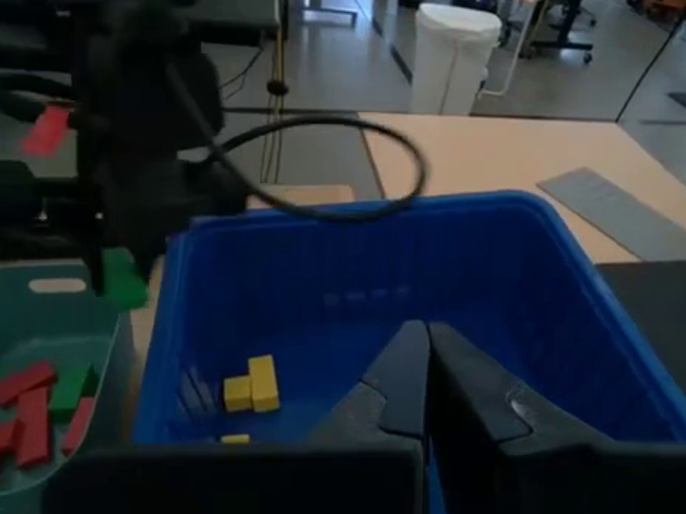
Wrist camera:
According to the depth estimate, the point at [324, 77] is 10.5 feet from the camera.
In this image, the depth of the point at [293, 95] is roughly 9.7 feet.
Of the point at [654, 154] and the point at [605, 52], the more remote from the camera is the point at [605, 52].
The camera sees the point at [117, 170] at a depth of 1.1 feet.
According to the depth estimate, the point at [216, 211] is 1.2 feet from the camera.
